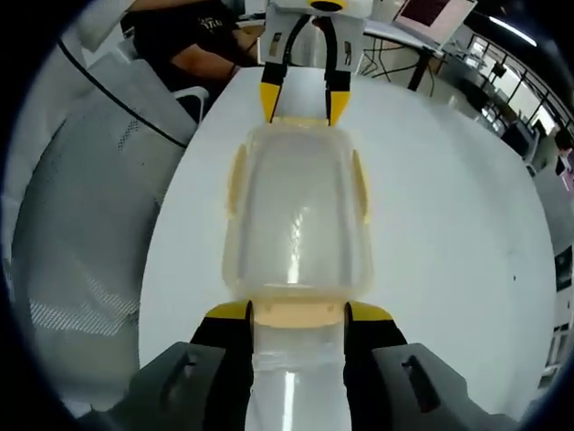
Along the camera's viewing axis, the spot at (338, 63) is 141 mm out.
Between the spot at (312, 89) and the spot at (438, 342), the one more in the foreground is the spot at (438, 342).
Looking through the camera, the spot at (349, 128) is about 264 mm away.
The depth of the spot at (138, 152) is 192 mm.
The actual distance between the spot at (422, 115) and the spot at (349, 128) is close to 218 mm.
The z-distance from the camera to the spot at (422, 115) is 303 mm.
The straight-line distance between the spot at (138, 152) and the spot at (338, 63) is 261 mm.
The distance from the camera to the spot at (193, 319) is 156 mm.
